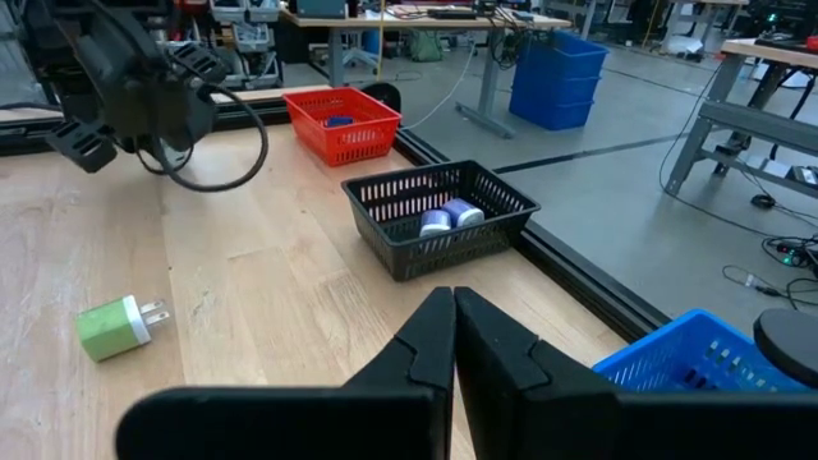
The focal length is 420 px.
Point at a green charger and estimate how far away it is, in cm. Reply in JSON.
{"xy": [111, 326], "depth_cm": 26.4}
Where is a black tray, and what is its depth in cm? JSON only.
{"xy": [393, 196], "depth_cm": 41.9}
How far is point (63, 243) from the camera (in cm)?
36.8
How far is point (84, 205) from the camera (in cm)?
41.9
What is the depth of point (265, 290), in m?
0.338
